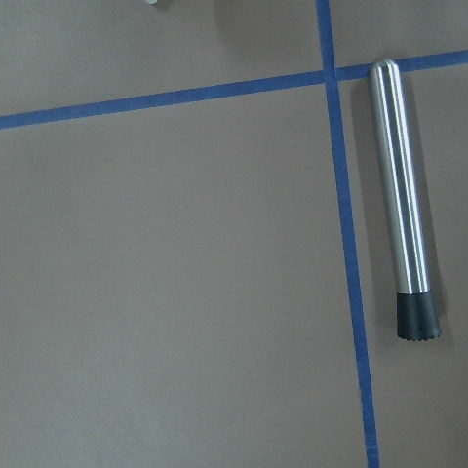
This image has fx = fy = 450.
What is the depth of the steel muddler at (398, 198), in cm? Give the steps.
Real size ≈ 21.2 cm
Edge pixels: (377, 61), (420, 340)
Size in the image = √((420 − 377)² + (340 − 61)²) = 282 px
Distance = focal length × real size / size in the image = 450 × 21.2 / 282 = 33.8 cm
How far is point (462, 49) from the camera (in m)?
0.340
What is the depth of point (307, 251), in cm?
36.2
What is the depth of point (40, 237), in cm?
37.3
